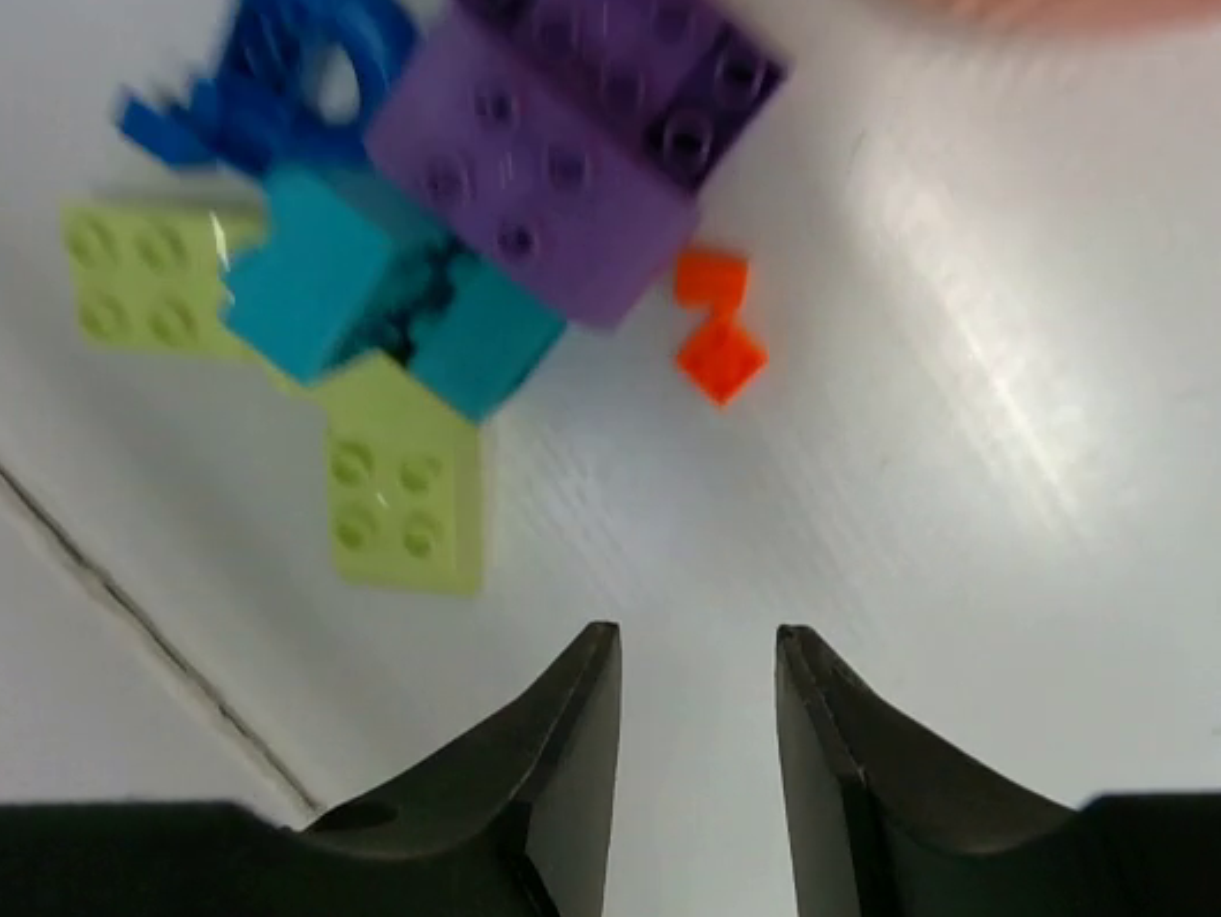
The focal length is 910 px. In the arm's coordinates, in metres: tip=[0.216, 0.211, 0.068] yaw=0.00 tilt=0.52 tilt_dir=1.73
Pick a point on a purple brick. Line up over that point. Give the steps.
Purple brick: at (565, 208)
Where the gripper would land: (727, 493)
Gap right in the image ≈ -0.027 m
Gap up in the image ≈ 0.068 m
Image right, in the arm's axes = (cos(yaw), sin(yaw)) = (cos(0.00), sin(0.00)) = (1.000, 0.000)
Image up, in the arm's axes = (-sin(yaw), cos(yaw)) = (0.000, 1.000)
Move = gap right × image right + gap up × image up = -0.027 × (1.000, 0.000) + 0.068 × (0.000, 1.000) = (-0.027, 0.068) m
Target = tip + move = (0.216, 0.211) + (-0.027, 0.068) = (0.189, 0.279) m
Length of the move = √((-0.027)² + 0.068²) = 0.073 m
Lined up already (within 0.02 m)? 0.073 ≥ 0.02, so no
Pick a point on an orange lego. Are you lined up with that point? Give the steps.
Orange lego: at (708, 273)
Where the gripper would land: (727, 493)
Gap right in the image ≈ -0.004 m
Gap up in the image ≈ 0.054 m
Image right, in the arm's axes = (cos(yaw), sin(yaw)) = (cos(0.00), sin(0.00)) = (1.000, 0.000)
Image up, in the arm's axes = (-sin(yaw), cos(yaw)) = (0.000, 1.000)
Move = gap right × image right + gap up × image up = -0.004 × (1.000, 0.000) + 0.054 × (0.000, 1.000) = (-0.004, 0.054) m
Target = tip + move = (0.216, 0.211) + (-0.004, 0.054) = (0.212, 0.265) m
Length of the move = √((-0.004)² + 0.054²) = 0.054 m
Lined up (within 0.02 m)? 0.054 ≥ 0.02, so no
